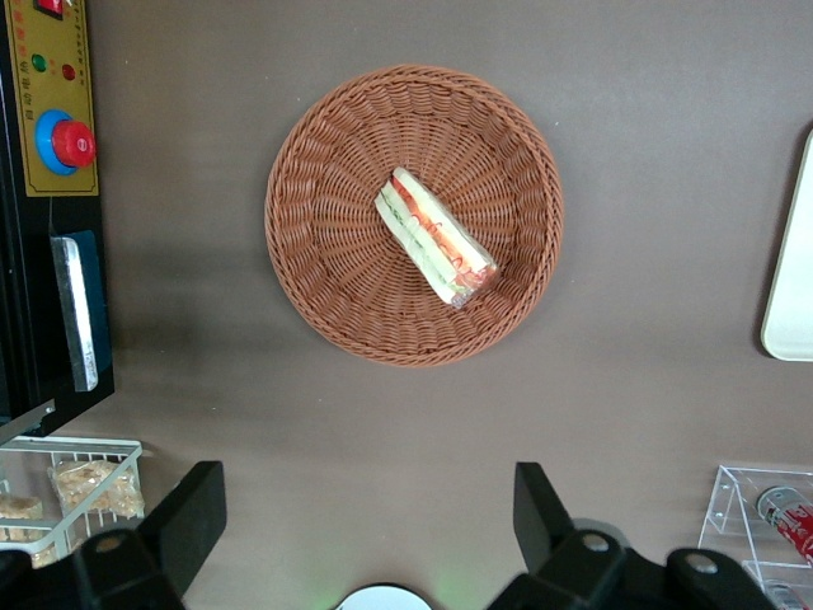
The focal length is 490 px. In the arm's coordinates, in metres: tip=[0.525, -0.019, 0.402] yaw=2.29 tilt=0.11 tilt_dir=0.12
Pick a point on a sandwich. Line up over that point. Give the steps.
Sandwich: at (435, 239)
Spot straight below the gripper: (417, 270)
Error right in the image ≈ 0.019 m
Error up in the image ≈ 0.043 m
Image right, in the arm's axes = (cos(yaw), sin(yaw)) = (cos(2.29), sin(2.29)) = (-0.659, 0.752)
Image up, in the arm's axes = (-sin(yaw), cos(yaw)) = (-0.752, -0.659)
Move = error right × image right + error up × image up = 0.019 × (-0.659, 0.752) + 0.043 × (-0.752, -0.659) = (-0.045, -0.014) m
Goal = tip + move = (0.525, -0.019) + (-0.045, -0.014) = (0.480, -0.033) m
Distance to move = √((-0.045)² + (-0.014)²) = 0.047 m
Lined up before the move (within 0.02 m)? 0.047 ≥ 0.02, so no
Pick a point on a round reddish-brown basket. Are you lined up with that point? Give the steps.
Round reddish-brown basket: at (318, 281)
Spot straight below the gripper: (417, 270)
Error right in the image ≈ -0.108 m
Error up in the image ≈ -0.009 m
Image right, in the arm's axes = (cos(yaw), sin(yaw)) = (cos(2.29), sin(2.29)) = (-0.659, 0.752)
Image up, in the arm's axes = (-sin(yaw), cos(yaw)) = (-0.752, -0.659)
Move = error right × image right + error up × image up = -0.108 × (-0.659, 0.752) + (-0.009) × (-0.752, -0.659) = (0.078, -0.075) m
Goal = tip + move = (0.525, -0.019) + (0.078, -0.075) = (0.603, -0.094) m
Distance to move = √(0.078² + (-0.075)²) = 0.108 m
Lined up (within 0.02 m)? 0.108 ≥ 0.02, so no
